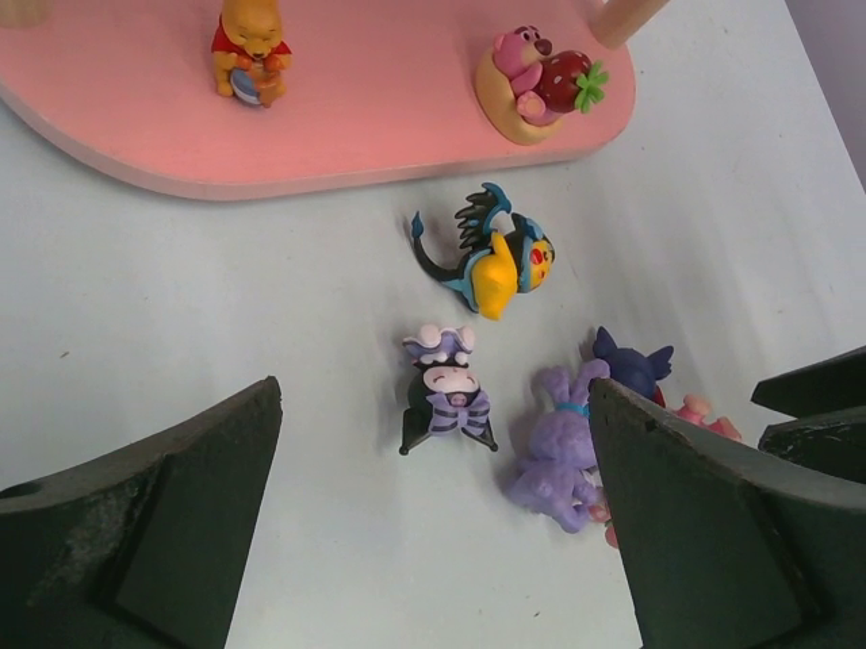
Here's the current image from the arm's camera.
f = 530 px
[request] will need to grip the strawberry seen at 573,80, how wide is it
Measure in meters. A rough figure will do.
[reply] Somewhere near 0.03 meters.
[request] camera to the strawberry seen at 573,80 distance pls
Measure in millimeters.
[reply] Somewhere near 274 millimeters.
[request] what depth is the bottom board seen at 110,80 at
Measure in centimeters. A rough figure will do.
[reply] The bottom board seen at 110,80 sits about 21 centimeters away.
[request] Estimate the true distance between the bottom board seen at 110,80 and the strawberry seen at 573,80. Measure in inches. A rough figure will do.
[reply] Roughly 8 inches in a straight line.
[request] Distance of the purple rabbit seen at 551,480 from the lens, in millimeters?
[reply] That's 257 millimeters.
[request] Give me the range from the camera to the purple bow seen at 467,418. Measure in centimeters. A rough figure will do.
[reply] 25 centimeters, roughly.
